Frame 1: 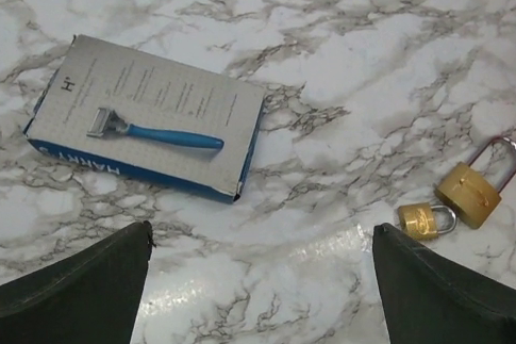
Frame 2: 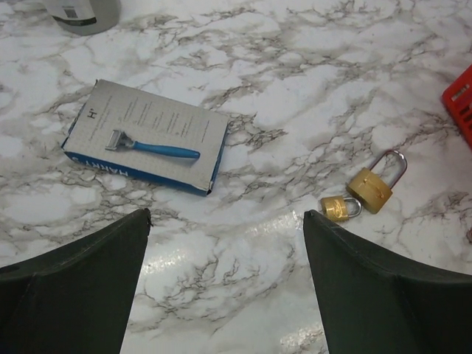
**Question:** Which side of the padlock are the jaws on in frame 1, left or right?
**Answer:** left

